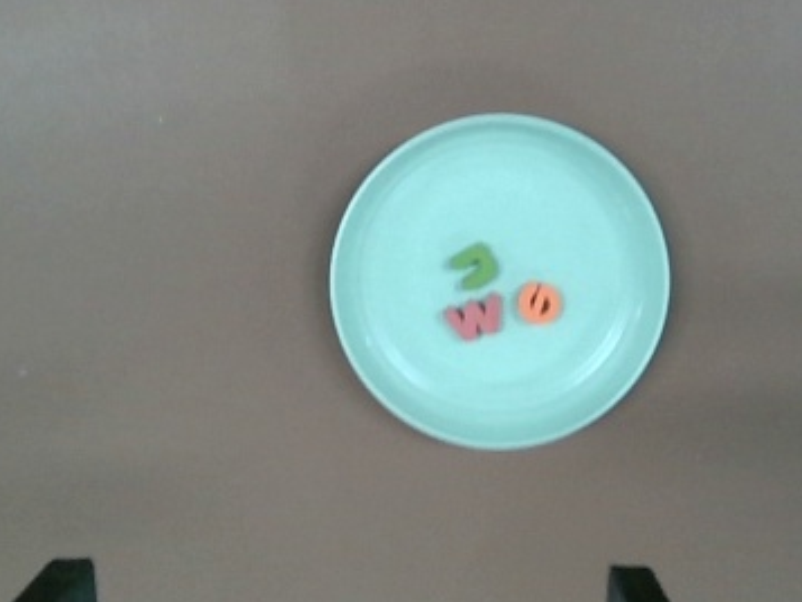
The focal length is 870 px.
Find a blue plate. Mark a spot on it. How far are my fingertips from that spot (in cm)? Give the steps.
Where the fingertips would meet: pixel (359, 585), depth ~ 16.4 cm
Blue plate: pixel (497, 259), depth ~ 52.4 cm
Ahead = object depth - fingertip depth = 52.4 - 16.4 = 36.0 cm
Right of the fingertips ~ 5.9 cm
Down from the fingertips ~ -6.5 cm
Total distance = sqrt(ahead**2 + right**2 + down**2) = sqrt(36.0**2 + 5.9**2 + (-6.5)**2) = 37.1 cm
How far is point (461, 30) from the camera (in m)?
0.510
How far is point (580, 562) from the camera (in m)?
0.560
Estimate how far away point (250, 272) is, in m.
0.541
